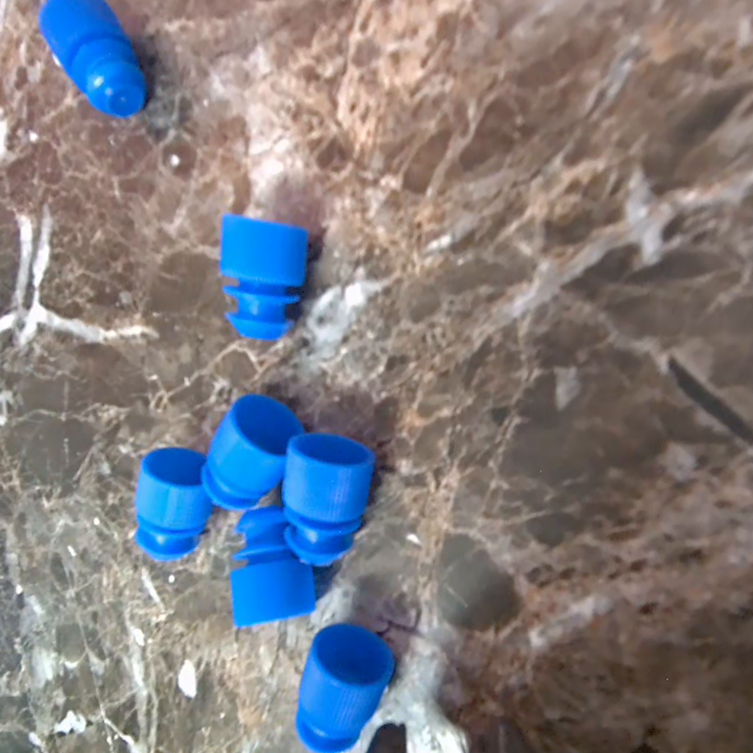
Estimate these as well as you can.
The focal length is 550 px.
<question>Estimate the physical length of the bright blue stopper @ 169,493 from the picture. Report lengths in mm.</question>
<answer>23</answer>
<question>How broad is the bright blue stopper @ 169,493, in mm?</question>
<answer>15</answer>
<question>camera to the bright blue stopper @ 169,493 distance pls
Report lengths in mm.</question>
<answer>110</answer>
